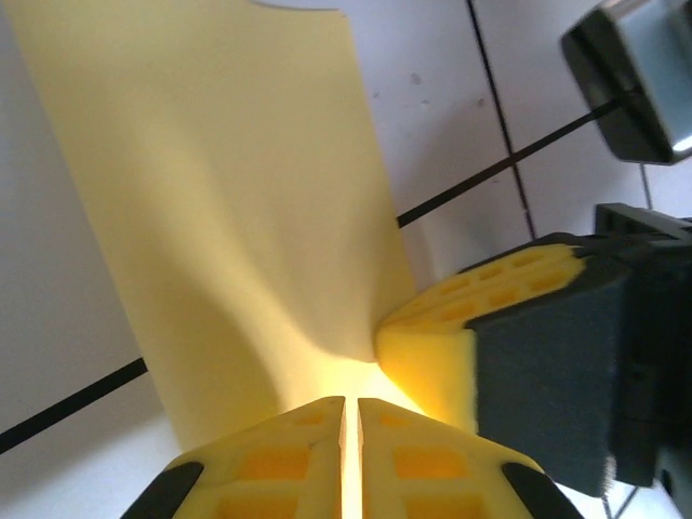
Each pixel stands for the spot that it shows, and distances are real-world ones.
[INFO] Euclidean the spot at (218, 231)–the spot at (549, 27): 16.8 centimeters
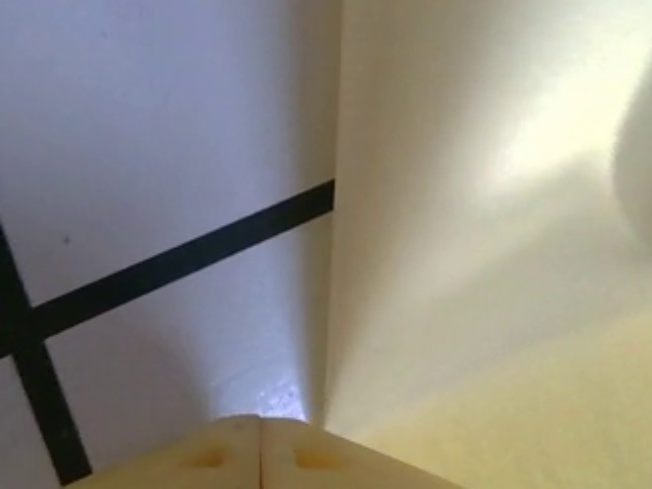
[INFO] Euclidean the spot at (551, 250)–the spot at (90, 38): 7.8 centimeters
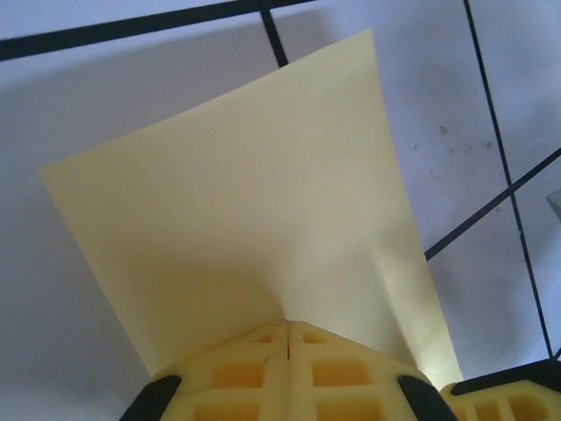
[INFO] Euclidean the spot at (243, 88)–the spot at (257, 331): 6.5 centimeters
